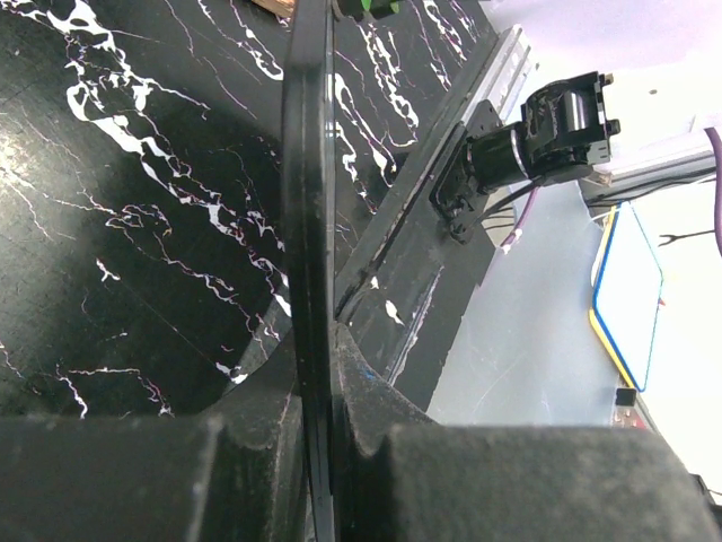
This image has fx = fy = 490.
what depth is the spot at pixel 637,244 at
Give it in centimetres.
approximately 94 cm

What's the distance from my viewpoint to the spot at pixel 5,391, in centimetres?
approximately 22 cm

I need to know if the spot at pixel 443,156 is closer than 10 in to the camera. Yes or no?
no

